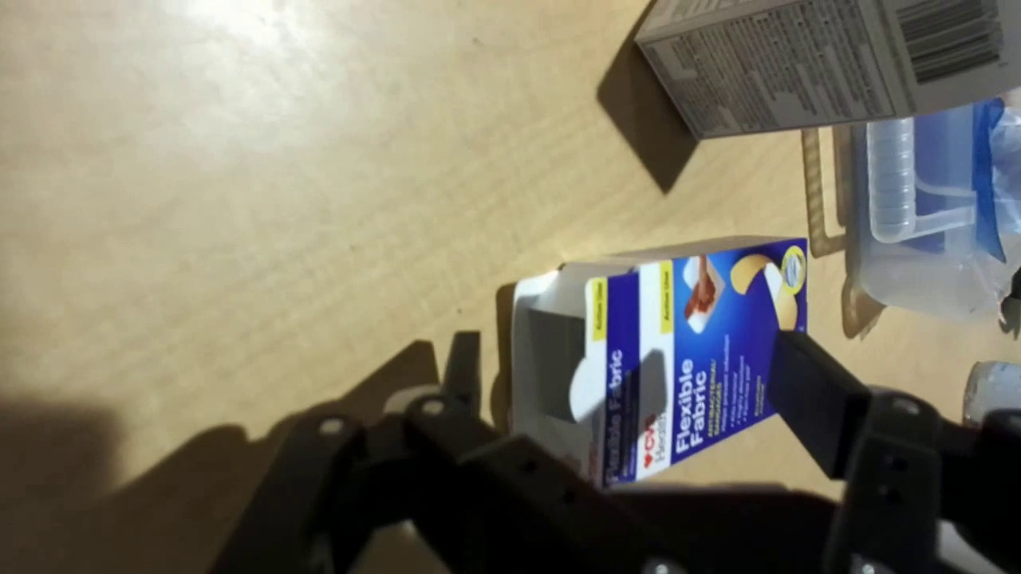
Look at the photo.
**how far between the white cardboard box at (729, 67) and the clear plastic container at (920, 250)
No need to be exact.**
8 inches

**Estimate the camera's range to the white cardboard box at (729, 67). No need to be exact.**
8 inches

